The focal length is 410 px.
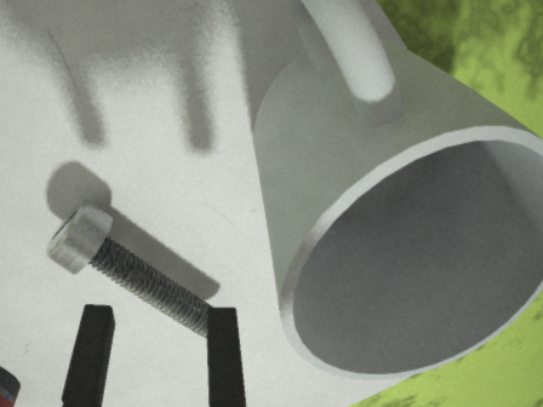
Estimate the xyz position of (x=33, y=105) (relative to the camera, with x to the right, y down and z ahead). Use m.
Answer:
(-0.093, -0.038, 0.138)

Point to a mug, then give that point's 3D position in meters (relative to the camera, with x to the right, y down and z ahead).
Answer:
(418, 224), at (0.061, 0.009, 0.162)

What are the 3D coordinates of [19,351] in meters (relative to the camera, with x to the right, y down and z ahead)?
(-0.164, 0.104, 0.225)

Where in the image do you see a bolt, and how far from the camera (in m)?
(121, 265), 0.163 m

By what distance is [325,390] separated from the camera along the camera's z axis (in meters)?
0.27

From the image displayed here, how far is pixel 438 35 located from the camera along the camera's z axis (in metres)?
0.14

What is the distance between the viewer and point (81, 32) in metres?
0.13

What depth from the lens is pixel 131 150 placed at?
0.508ft

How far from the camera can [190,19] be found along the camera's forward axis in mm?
130

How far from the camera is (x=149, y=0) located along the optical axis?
12.4cm

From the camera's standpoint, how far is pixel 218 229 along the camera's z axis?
18.1 centimetres

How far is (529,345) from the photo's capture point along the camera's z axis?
0.29m
